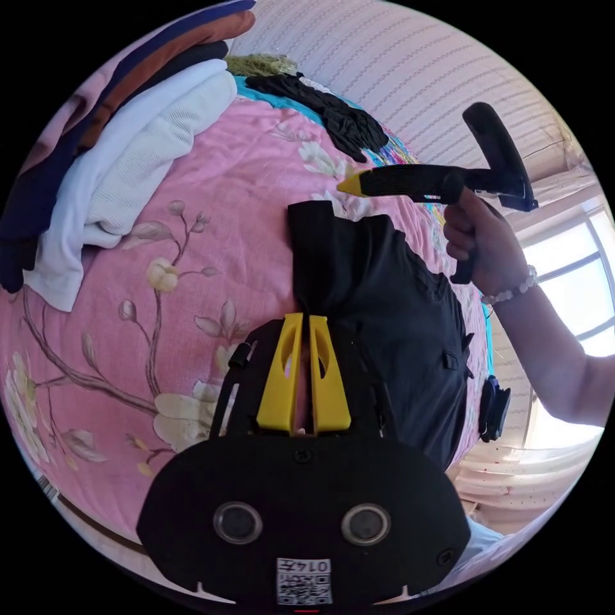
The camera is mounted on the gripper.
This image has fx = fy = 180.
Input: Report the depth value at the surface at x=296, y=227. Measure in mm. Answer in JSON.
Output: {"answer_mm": 195}
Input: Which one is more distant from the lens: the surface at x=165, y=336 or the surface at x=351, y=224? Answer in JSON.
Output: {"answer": "surface at x=351, y=224"}
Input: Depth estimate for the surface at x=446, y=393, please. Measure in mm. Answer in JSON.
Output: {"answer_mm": 295}
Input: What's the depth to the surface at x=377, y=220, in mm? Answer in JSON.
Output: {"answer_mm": 266}
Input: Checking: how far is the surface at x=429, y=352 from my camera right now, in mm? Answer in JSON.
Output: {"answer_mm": 286}
